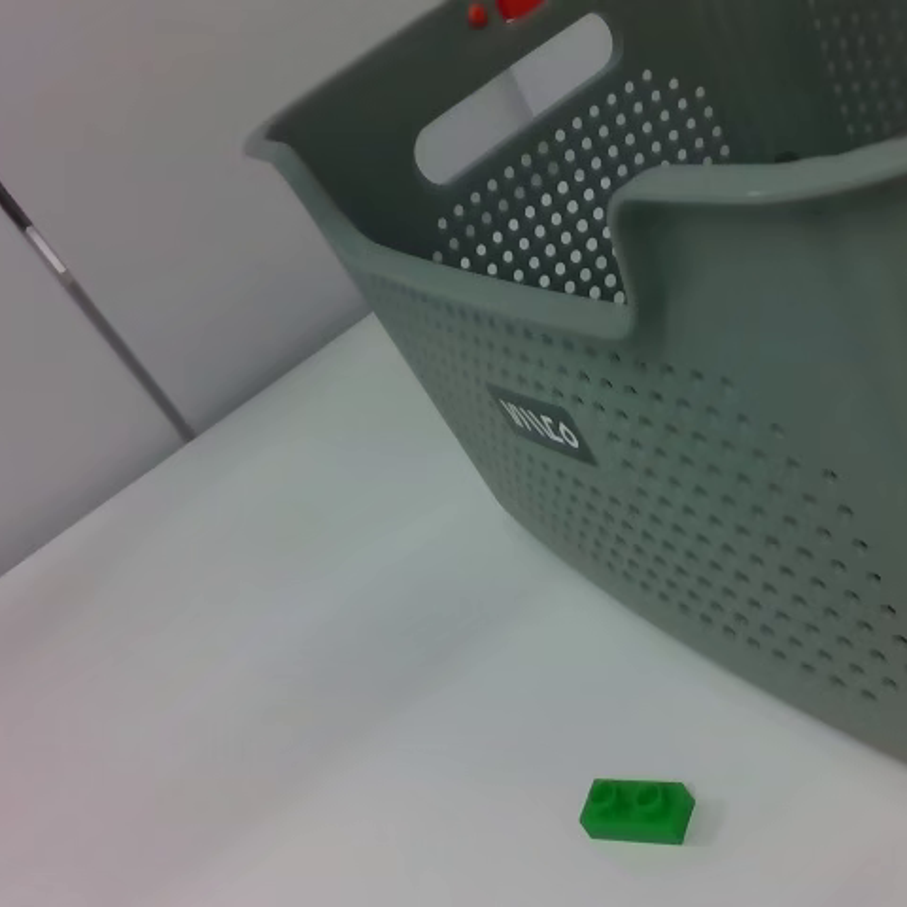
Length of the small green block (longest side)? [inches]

Around 1.2 inches.

